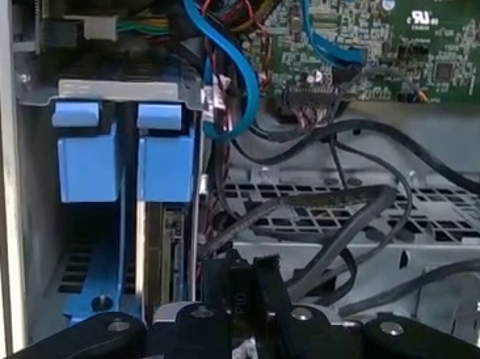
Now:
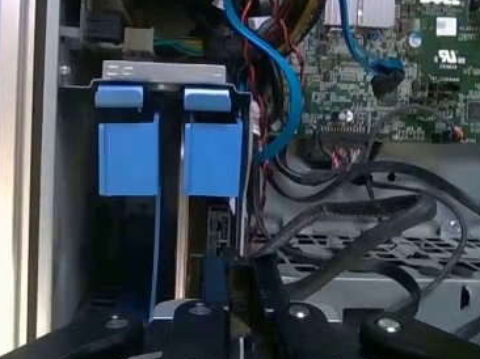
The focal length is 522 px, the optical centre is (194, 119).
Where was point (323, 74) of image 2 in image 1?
[294, 34]
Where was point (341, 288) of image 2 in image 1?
[294, 252]
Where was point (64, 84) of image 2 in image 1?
[21, 100]
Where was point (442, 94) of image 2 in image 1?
[411, 57]
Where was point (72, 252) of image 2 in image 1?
[45, 230]
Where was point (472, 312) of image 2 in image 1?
[409, 273]
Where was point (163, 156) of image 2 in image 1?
[122, 160]
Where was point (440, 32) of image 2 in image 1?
out of view
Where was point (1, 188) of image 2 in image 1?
out of view
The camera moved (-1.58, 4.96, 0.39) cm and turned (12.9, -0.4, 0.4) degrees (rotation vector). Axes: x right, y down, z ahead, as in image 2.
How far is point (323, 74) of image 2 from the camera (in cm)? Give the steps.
In image 1: (294, 34)
Lens distortion: small
With the camera's turn undone = (294, 34) rotated by (-12.9, 0.4, -0.4) degrees = (296, 152)
Disparity in y = 152 - 74 = 78 px
Pixels from centre = 152 - 119 = 33 px
Depth = (focal length × move down - pixels from centre × move ahead) / disparity = (522 × 4.96 - 33 × 0.39) / 78 = (2589.12 - 12.87) / 78 = 2576.25 / 78 = 33.0 cm
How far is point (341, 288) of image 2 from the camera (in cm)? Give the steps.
In image 1: (294, 252)
Lens distortion: small
With the camera's turn undone = (294, 252) rotated by (-12.9, 0.4, -0.4) degrees = (308, 387)
Disparity in y = 387 - 288 = 99 px
Pixels from centre = 387 - 119 = 268 px
Depth = (focal length × move down - pixels from centre × move ahead) / disparity = (522 × 4.96 - 268 × 0.39) / 99 = (2589.12 - 104.52) / 99 = 2484.6 / 99 = 25.1 cm
